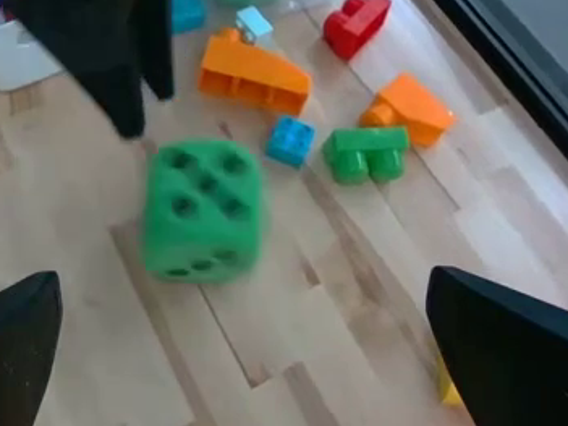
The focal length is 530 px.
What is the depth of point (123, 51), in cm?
22.2
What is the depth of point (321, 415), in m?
0.369
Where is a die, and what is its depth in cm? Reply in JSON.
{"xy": [204, 209], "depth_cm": 33.3}
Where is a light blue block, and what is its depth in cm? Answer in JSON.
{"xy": [254, 26], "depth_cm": 47.1}
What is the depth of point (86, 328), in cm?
37.9
